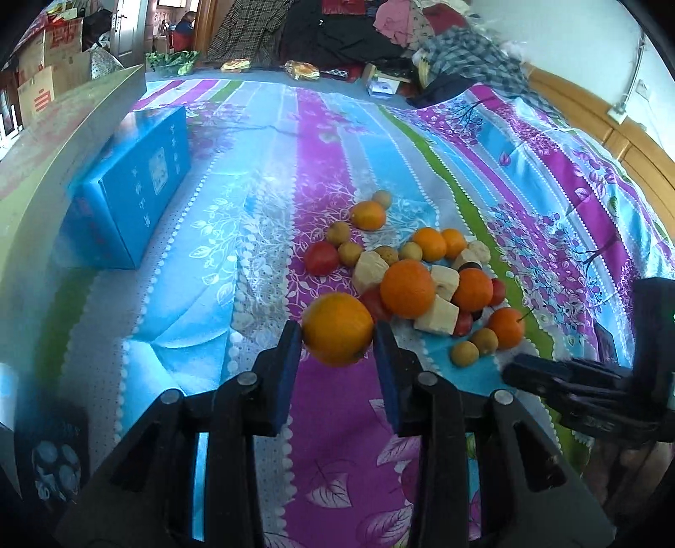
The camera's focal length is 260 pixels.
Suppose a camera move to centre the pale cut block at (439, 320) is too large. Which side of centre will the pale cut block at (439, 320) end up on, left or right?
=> left
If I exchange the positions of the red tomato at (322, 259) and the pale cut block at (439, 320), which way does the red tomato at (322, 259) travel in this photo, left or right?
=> right
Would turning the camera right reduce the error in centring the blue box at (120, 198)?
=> no
